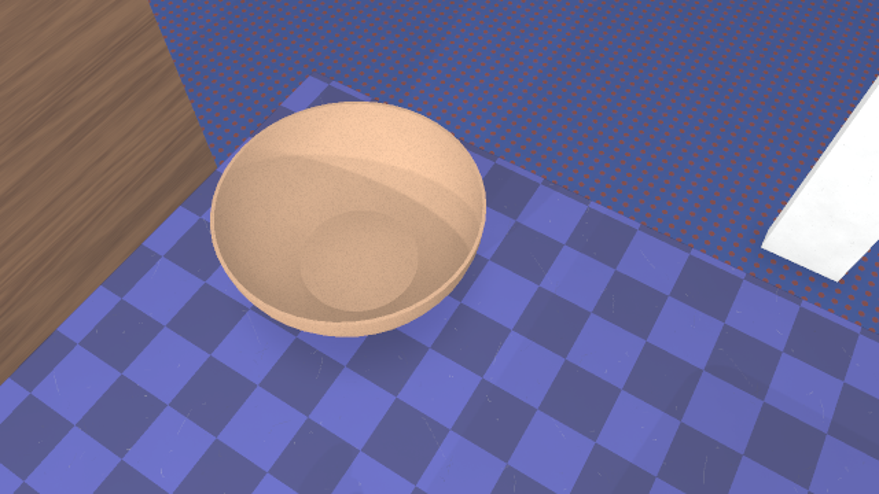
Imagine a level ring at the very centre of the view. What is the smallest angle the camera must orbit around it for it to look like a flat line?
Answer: Around 58 degrees
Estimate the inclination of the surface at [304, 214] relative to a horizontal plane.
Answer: Around 41 degrees
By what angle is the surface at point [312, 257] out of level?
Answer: Around 0 degrees
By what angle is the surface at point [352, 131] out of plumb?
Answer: Around 21 degrees
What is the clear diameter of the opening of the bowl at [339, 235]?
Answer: Around 7 inches
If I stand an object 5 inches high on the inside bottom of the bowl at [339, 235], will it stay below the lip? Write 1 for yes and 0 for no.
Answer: 0
